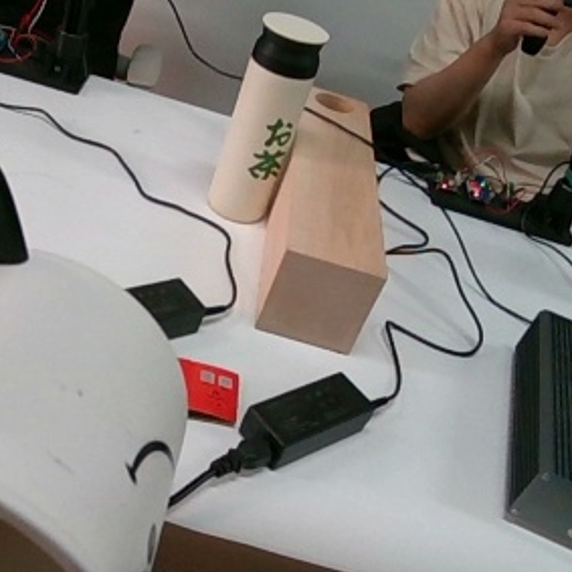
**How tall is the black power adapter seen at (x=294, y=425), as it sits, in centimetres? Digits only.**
2.5

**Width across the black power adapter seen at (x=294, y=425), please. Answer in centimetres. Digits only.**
4.9

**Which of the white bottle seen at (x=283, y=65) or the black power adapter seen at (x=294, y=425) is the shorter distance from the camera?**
black power adapter

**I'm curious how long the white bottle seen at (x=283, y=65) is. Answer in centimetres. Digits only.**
21.4

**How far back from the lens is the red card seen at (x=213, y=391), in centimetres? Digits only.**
63.5

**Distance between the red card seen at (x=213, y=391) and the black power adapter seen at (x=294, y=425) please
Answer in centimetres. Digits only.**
7.3

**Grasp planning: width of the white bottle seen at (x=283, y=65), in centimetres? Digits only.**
6.4

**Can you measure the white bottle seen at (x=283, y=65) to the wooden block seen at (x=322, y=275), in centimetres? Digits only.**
22.1

